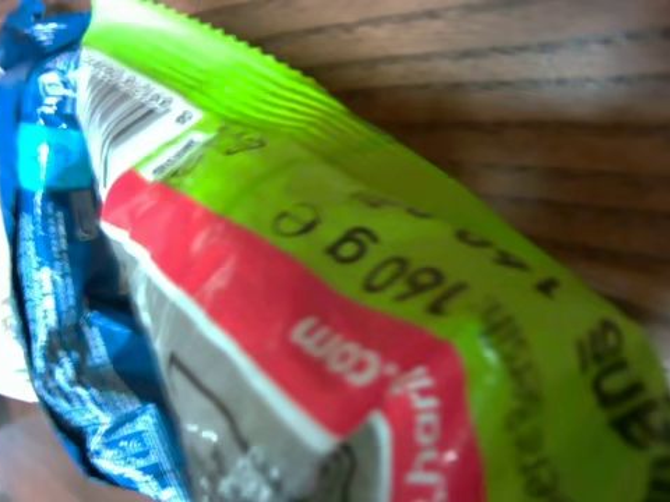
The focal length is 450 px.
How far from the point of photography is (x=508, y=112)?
8.1 centimetres

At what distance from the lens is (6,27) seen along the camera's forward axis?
13.5 cm

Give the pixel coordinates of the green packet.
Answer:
(373, 279)

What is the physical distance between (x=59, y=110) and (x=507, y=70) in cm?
10.8

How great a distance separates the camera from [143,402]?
167 millimetres

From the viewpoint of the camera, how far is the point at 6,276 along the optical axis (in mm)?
207

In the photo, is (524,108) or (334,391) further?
(524,108)

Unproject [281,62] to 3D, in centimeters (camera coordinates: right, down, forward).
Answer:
(-1.2, -4.4, 10.5)

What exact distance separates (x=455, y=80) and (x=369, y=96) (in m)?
0.019

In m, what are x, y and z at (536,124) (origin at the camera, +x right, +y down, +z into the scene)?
(0.036, -0.023, 0.079)

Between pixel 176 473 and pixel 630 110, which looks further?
pixel 176 473

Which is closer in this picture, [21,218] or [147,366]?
[21,218]

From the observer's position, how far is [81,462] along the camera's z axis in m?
0.171

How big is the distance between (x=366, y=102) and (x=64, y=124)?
3.12 inches

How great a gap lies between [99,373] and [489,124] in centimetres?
14.6

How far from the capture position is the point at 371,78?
3.71 inches

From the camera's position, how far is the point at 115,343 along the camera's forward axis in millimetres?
156

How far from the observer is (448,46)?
0.083m
